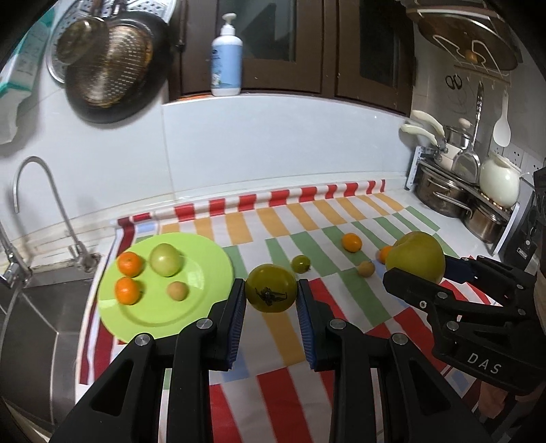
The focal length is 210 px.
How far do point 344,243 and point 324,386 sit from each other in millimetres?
244

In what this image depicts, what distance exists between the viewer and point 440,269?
11.4 cm

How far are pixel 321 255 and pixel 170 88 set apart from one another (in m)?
0.456

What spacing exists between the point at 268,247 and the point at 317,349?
0.302 m

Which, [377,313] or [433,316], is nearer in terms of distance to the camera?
[433,316]

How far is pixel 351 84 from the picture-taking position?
1.442 ft

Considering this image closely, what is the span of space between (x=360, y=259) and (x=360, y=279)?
49 millimetres

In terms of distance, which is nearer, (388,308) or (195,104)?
(388,308)

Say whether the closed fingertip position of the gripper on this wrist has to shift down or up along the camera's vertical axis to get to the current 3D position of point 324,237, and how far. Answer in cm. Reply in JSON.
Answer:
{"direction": "up", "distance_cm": 2.4}

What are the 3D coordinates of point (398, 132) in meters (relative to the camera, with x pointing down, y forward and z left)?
(-0.305, 0.503, -0.393)

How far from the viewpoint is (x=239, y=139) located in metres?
0.390

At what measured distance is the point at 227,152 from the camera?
39.8 cm

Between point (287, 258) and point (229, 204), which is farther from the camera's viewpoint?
point (229, 204)

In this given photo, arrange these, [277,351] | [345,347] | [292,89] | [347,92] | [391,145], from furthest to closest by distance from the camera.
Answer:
[391,145] → [347,92] → [292,89] → [277,351] → [345,347]

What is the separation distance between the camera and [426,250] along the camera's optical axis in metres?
0.116

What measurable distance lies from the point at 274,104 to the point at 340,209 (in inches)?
11.10

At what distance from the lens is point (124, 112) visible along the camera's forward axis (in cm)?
25.9

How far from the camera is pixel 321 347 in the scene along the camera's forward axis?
6.6 centimetres

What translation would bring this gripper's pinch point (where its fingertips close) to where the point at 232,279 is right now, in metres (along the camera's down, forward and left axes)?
(0.031, 0.146, 0.052)

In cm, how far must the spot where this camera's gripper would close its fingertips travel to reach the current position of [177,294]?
17.8

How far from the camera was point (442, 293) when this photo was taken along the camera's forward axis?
3.33 inches

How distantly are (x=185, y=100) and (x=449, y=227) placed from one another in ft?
2.385

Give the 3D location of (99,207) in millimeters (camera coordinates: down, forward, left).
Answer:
(-54, 350, 381)

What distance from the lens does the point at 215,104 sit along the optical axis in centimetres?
33.2

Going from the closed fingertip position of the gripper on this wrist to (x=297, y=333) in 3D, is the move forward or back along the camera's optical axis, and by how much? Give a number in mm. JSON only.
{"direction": "forward", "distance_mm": 103}

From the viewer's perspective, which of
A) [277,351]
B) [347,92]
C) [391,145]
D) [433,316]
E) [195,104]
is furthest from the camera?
[391,145]

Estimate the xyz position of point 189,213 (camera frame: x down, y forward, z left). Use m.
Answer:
(-0.038, 0.423, 0.173)
